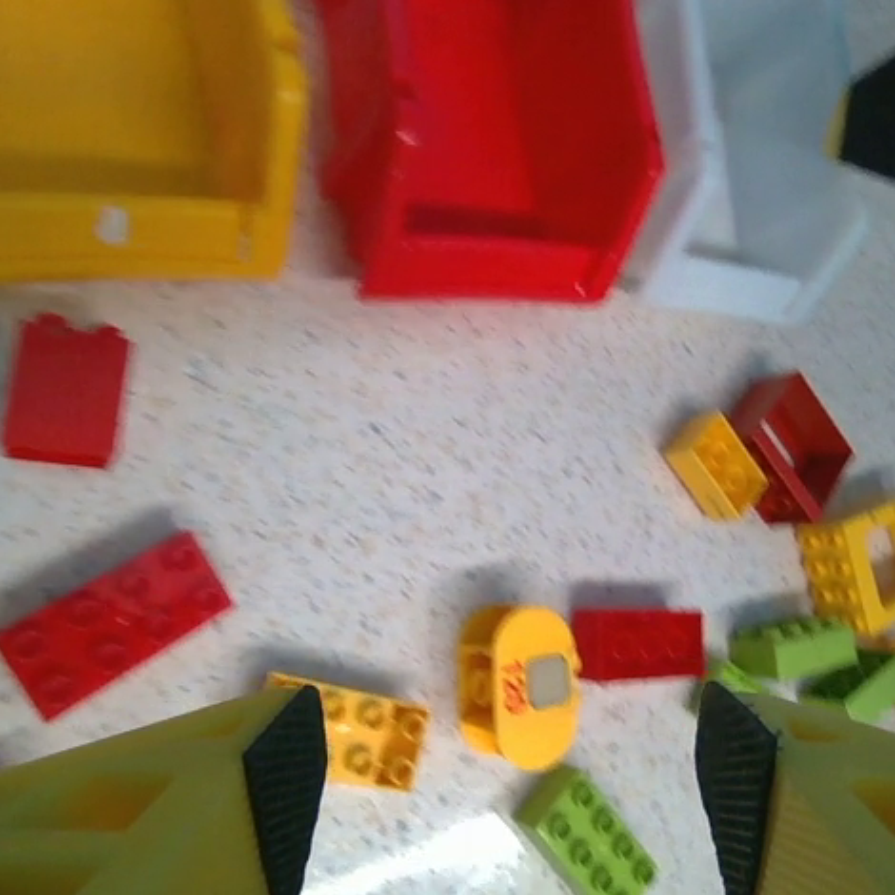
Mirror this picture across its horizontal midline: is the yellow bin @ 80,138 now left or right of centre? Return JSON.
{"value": "left"}
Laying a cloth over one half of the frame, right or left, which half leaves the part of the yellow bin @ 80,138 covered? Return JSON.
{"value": "left"}
